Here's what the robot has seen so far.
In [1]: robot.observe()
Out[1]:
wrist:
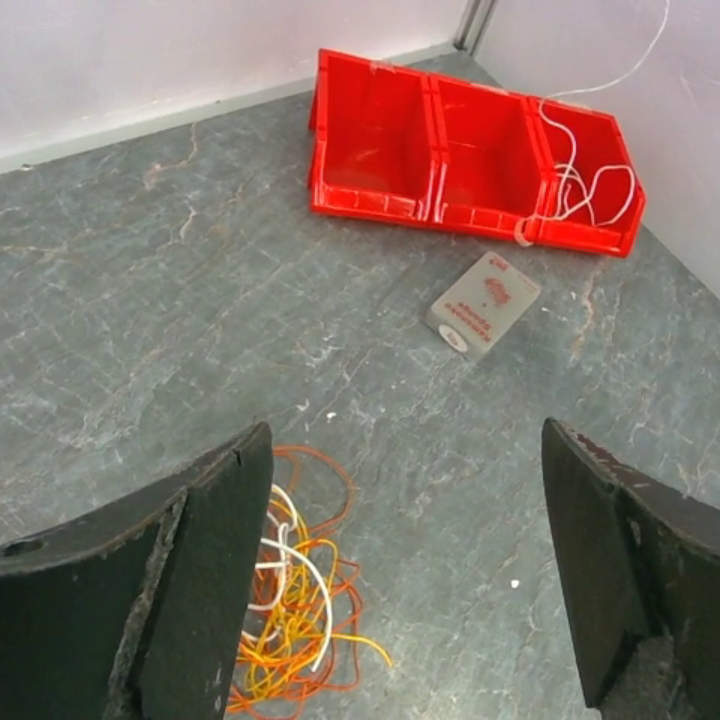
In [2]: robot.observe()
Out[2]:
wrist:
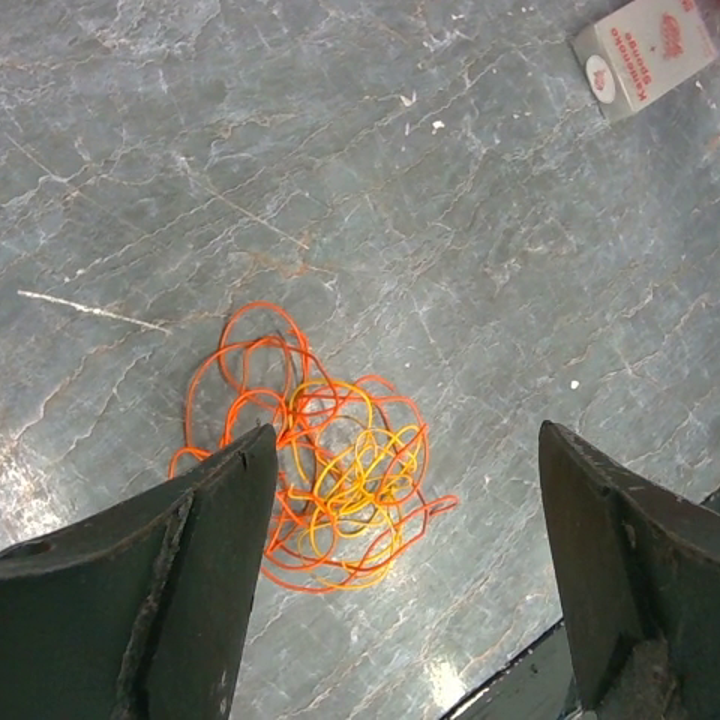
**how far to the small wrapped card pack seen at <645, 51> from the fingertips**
40.8 cm.

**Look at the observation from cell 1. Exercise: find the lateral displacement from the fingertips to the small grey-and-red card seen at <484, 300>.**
Right 7.3 cm.

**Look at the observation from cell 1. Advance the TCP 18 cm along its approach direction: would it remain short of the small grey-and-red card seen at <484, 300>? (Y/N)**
Y.

